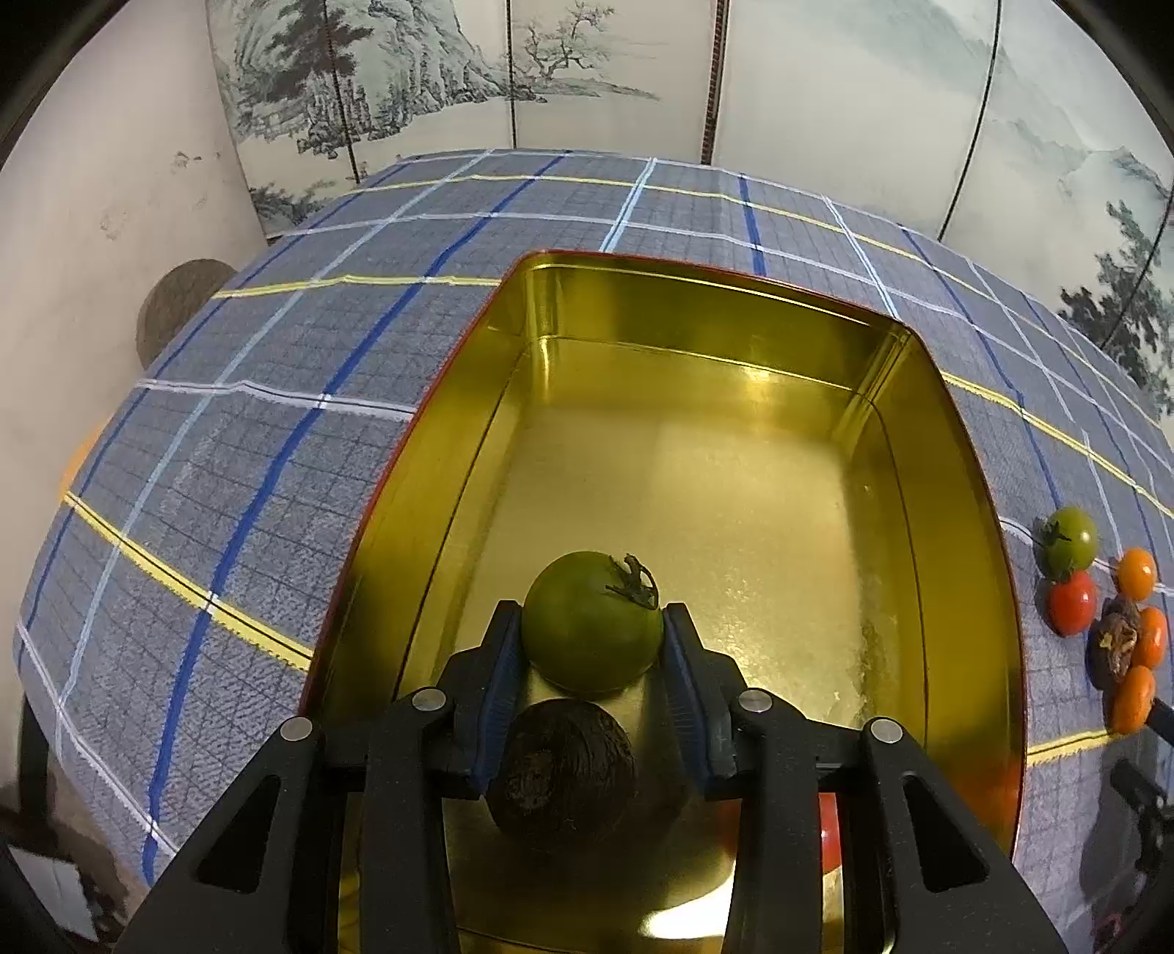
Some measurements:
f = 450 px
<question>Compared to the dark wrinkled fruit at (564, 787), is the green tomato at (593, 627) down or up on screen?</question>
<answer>up</answer>
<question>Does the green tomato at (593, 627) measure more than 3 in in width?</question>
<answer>nope</answer>
